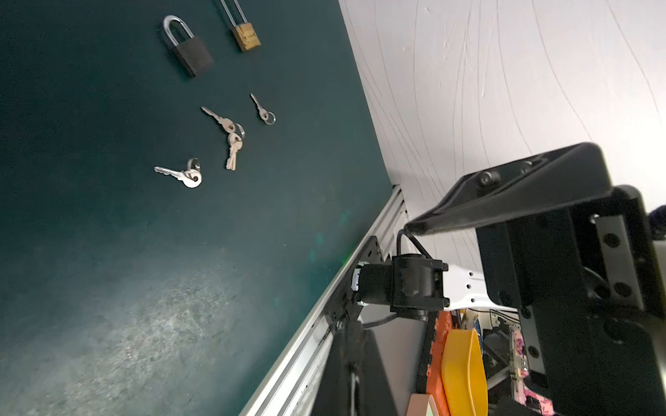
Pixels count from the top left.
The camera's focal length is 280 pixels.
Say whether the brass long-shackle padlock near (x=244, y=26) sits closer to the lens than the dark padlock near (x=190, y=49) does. no
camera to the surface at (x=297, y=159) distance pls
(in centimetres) 40
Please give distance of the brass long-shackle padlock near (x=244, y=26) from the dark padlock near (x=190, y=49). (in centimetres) 9
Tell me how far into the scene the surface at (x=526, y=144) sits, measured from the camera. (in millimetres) 545
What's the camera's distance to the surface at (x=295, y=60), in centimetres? 42
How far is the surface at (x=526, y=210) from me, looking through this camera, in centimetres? 11
